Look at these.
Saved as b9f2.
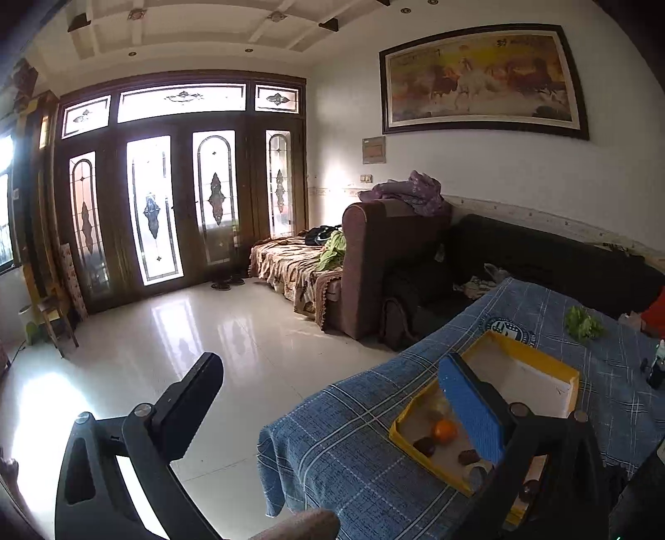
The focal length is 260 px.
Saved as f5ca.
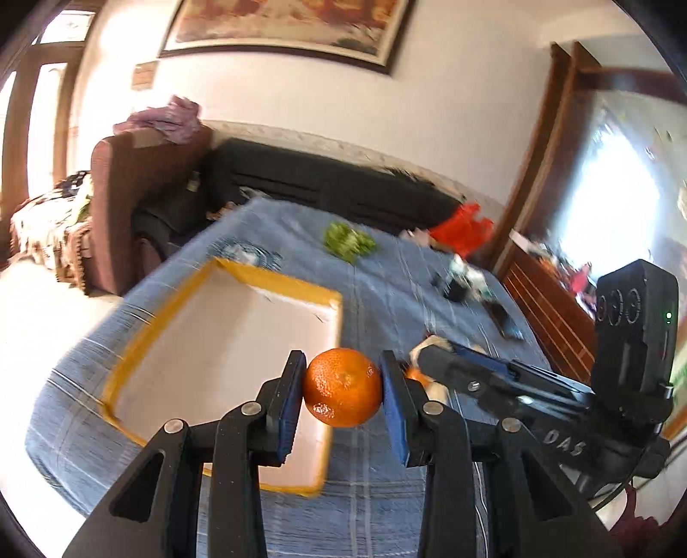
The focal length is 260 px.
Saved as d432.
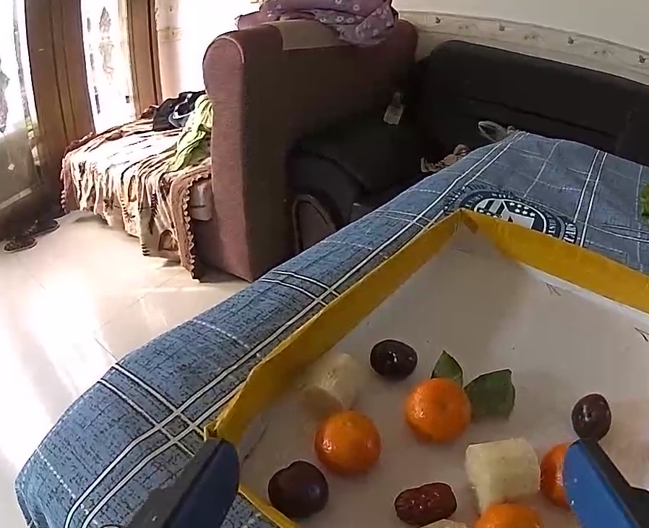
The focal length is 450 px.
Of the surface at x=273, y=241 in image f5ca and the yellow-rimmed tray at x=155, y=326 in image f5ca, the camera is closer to the yellow-rimmed tray at x=155, y=326 in image f5ca.
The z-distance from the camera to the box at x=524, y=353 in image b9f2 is 37 cm.
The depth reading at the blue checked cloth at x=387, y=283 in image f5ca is 57 cm.
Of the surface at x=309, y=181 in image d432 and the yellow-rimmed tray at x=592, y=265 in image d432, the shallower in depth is the yellow-rimmed tray at x=592, y=265 in image d432.
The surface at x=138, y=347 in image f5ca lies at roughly 23 cm from the camera.
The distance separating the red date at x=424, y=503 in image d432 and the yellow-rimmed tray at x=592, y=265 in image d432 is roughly 27 cm.
